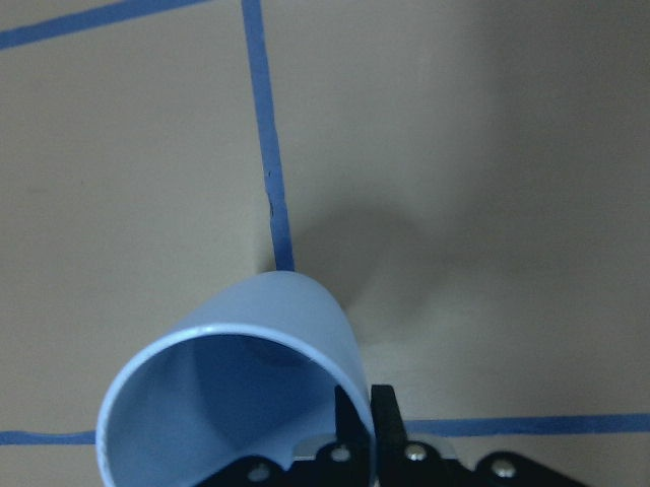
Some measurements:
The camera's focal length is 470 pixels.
<question>distance from pixel (587, 48) to pixel (307, 281) (cm)?</question>
<answer>17.6</answer>
<question>Pixel (185, 434) vs pixel (307, 281): is the first one nearer the camera? Reply YES or NO.</question>
<answer>YES.</answer>
<question>Okay, how far behind pixel (154, 460) does pixel (587, 48) sit (cm)?</question>
<answer>8.2</answer>
